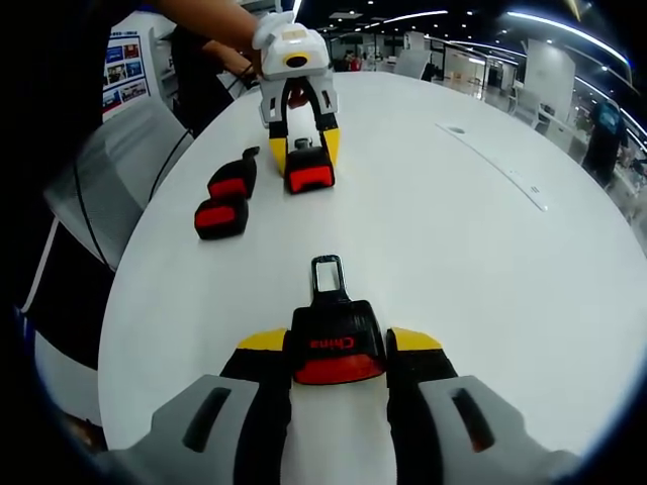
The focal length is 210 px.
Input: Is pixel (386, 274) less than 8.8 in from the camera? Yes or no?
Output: yes
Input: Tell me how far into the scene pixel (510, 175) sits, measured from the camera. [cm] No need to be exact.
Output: That's 25 cm.
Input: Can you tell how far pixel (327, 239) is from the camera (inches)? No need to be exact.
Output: 7 in or so.
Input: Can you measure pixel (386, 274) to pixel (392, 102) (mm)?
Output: It's about 585 mm.
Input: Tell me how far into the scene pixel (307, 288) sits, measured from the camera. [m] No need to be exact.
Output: I'd say 0.15 m.
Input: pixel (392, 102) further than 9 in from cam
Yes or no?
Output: yes
